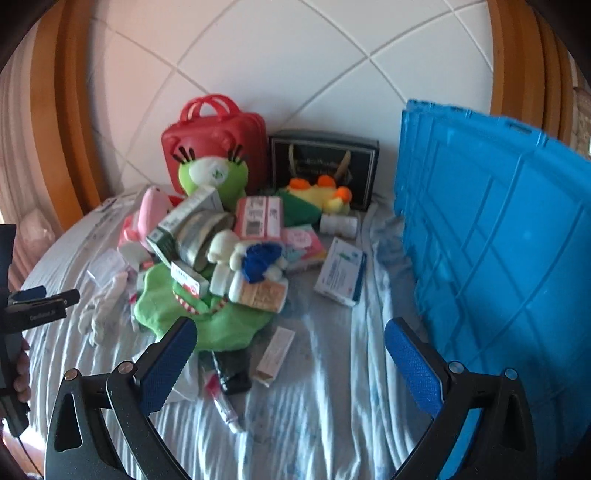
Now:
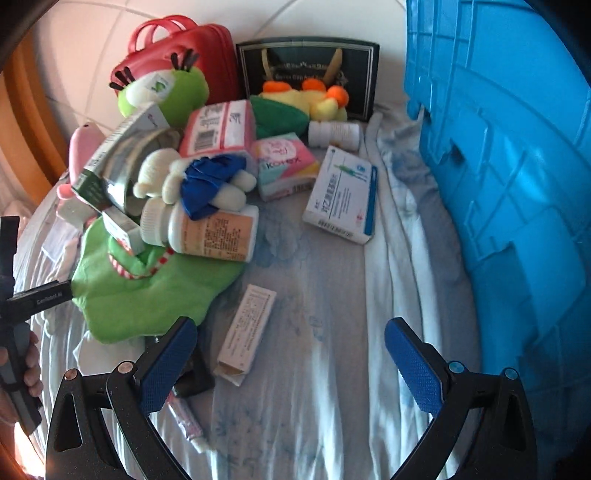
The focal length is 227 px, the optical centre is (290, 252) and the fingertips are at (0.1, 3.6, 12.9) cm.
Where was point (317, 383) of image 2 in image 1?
[318, 388]
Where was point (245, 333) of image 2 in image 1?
[275, 355]
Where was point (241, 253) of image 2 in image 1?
[276, 307]
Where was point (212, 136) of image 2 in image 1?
[259, 226]
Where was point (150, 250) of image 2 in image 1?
[211, 297]
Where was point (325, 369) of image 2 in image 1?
[323, 380]
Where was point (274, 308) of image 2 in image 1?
[293, 341]
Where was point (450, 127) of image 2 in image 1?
[413, 229]
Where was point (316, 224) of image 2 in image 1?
[321, 293]
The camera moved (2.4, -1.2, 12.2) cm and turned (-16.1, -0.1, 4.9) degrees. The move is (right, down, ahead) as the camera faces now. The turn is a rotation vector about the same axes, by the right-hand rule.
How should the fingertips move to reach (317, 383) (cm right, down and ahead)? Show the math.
Match in image 1: (318, 388)
Lens distortion: too large to triangulate
Depth by eye ≈ 15.1 cm
Right of the camera ≈ 2.0 cm
Down from the camera ≈ 9.9 cm
Offset = (right, down, depth) - fingertips = (2.0, 9.9, 15.1) - (0.1, 3.6, 12.9) = (1.9, 6.3, 2.2) cm
Is that point where the fingertips would close? no
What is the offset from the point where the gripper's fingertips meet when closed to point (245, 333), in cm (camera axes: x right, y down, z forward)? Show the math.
Match in image 1: (275, 355)
Lens distortion: too large to triangulate
Depth by eye ≈ 16.8 cm
Right of the camera ≈ -3.5 cm
Down from the camera ≈ 6.4 cm
Offset = (right, down, depth) - fingertips = (-3.5, 6.4, 16.8) - (0.1, 3.6, 12.9) = (-3.6, 2.8, 3.9) cm
Is that point where the fingertips would close? no
